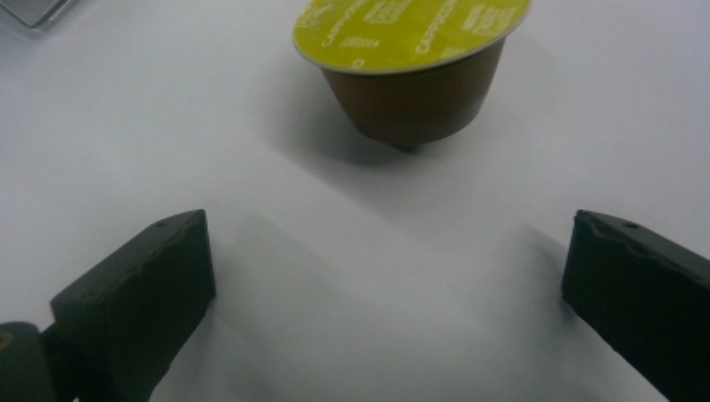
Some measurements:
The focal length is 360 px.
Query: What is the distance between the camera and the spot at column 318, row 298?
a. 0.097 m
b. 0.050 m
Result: a
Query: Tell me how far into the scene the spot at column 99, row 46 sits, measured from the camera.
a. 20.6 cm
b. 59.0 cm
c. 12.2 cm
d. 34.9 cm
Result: c
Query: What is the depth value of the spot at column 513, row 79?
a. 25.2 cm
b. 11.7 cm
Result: b
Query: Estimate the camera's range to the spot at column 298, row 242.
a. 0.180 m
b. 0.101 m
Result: b
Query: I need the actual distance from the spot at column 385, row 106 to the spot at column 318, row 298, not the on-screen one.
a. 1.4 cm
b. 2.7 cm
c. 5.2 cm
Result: c
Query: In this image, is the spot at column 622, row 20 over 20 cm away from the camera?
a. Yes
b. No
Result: b
